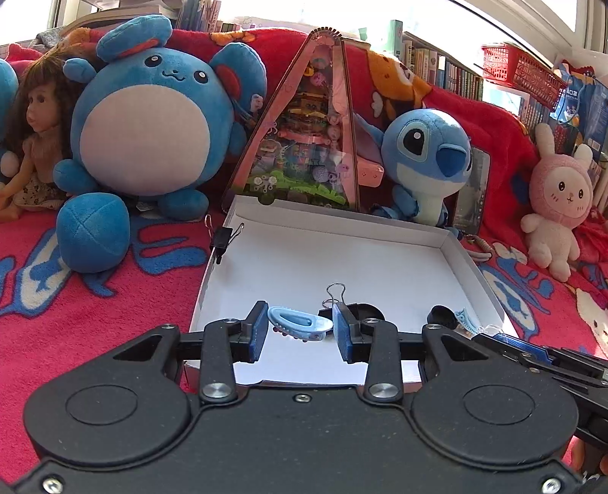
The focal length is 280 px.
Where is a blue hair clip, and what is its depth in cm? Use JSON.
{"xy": [298, 323], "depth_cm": 15.2}
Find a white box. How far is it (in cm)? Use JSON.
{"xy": [471, 266], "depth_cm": 31.6}
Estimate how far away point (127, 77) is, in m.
0.22
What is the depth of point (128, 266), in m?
0.24
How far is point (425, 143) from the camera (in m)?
0.32
